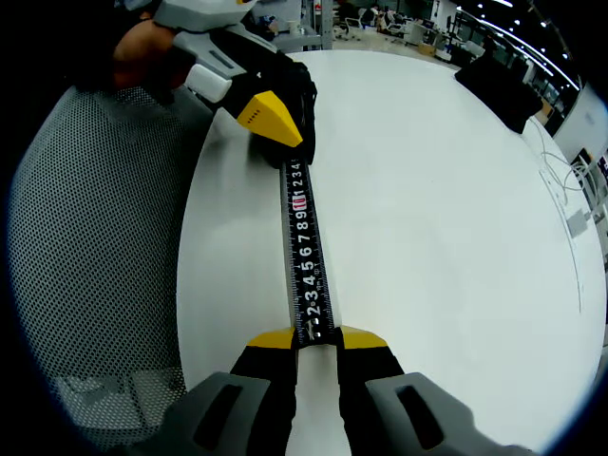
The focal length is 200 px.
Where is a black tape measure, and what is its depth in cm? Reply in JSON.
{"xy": [313, 317], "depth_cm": 11.8}
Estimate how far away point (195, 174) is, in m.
0.19
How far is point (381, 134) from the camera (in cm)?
20.0
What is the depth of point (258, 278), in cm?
14.3
